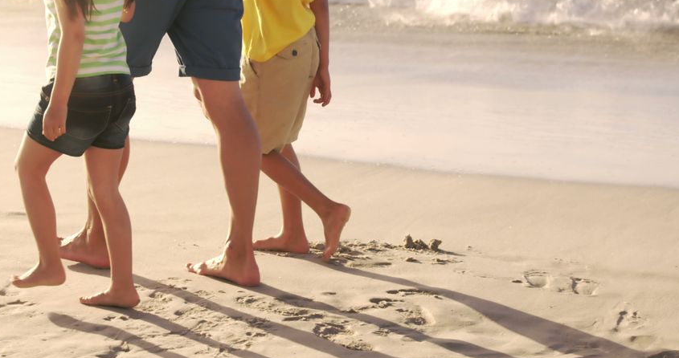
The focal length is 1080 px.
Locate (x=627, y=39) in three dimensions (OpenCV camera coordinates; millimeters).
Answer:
(2898, -1400, 10888)

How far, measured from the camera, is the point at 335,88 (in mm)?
7950

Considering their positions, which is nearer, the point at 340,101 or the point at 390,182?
the point at 390,182

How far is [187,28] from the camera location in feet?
11.9

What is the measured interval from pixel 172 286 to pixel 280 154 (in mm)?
678

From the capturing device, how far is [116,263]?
3.38 m

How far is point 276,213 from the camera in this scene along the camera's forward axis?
475cm

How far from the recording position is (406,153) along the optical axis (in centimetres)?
590

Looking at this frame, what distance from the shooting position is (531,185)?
5236 millimetres

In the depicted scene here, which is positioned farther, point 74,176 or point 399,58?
point 399,58

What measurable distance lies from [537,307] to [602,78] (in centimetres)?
530

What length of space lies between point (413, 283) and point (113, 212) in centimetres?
110

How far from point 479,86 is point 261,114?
4.40 meters

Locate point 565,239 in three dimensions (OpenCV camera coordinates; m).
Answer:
(0.92, 0.25, 4.42)

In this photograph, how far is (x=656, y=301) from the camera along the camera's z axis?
3.70 metres

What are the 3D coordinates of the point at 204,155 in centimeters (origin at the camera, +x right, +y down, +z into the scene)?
(-72, -13, 574)

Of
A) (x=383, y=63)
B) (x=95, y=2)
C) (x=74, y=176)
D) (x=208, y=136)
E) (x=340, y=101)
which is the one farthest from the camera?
(x=383, y=63)

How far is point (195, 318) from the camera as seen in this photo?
3.38 metres

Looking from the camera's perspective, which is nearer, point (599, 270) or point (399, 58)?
point (599, 270)

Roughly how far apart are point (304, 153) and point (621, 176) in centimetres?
167

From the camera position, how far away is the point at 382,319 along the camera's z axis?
345 centimetres

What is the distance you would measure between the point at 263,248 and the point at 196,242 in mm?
300

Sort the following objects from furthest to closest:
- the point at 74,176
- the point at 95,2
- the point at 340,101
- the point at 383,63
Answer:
the point at 383,63 > the point at 340,101 > the point at 74,176 > the point at 95,2
